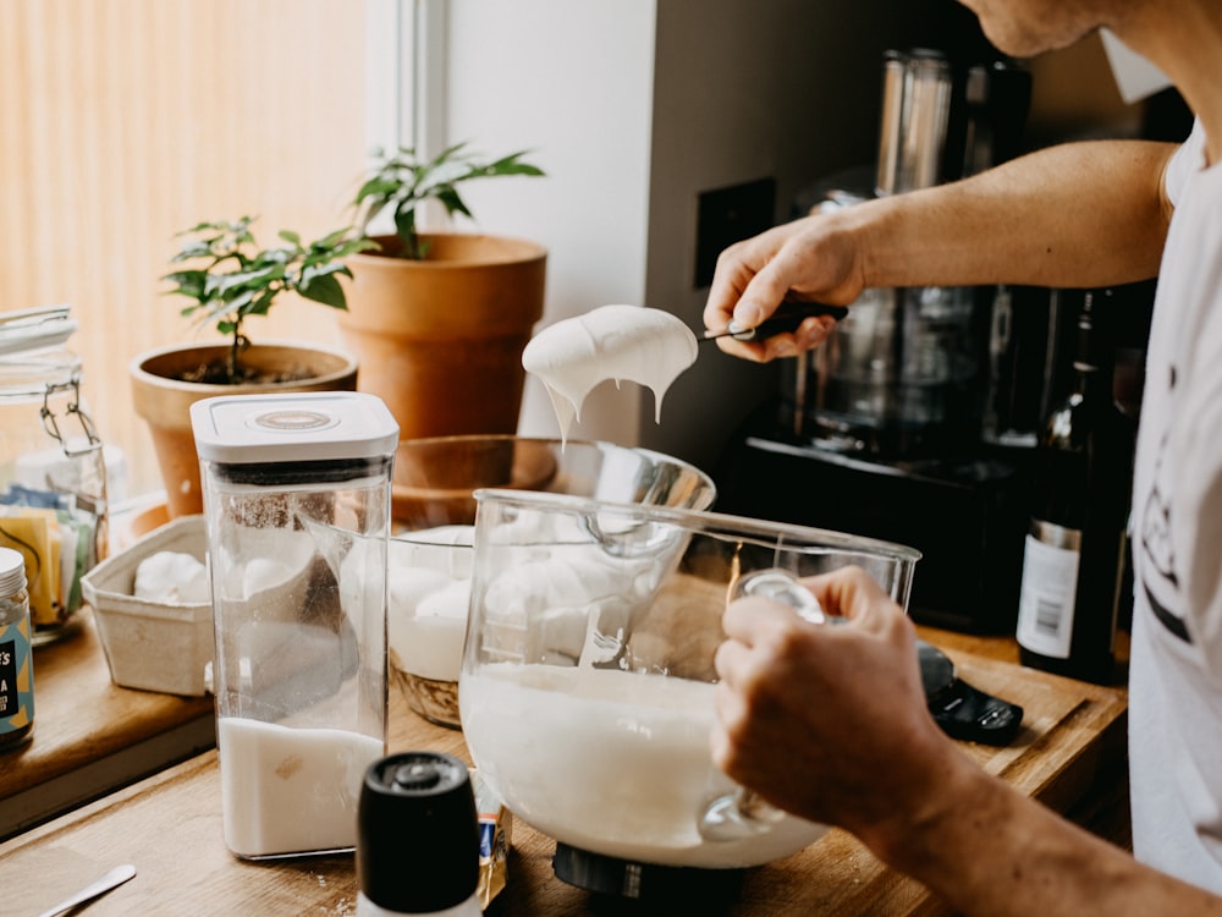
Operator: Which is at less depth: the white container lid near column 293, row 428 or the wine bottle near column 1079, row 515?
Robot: The white container lid
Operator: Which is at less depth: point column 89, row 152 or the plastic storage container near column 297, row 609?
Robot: The plastic storage container near column 297, row 609
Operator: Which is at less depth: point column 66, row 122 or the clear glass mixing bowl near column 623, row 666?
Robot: The clear glass mixing bowl near column 623, row 666
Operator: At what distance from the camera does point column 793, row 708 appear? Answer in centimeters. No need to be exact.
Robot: 106 cm
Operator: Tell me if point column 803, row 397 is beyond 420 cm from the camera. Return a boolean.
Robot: False
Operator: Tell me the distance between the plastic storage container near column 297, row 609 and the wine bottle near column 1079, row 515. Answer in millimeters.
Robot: 602 mm
